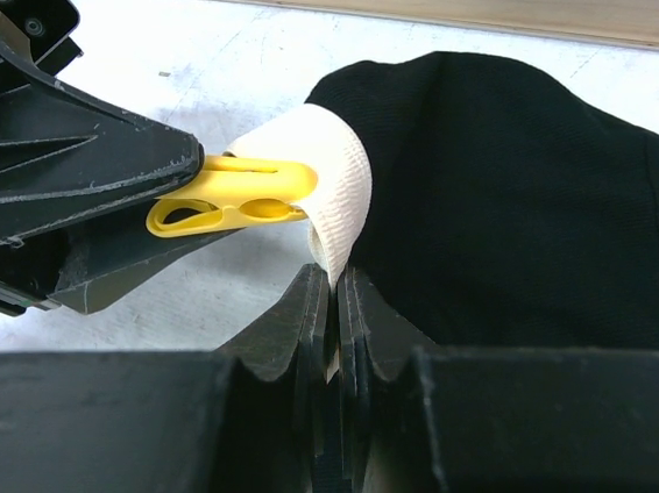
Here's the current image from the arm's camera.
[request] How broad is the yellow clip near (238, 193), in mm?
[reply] 22 mm
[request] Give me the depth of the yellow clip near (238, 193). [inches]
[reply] 5.1 in
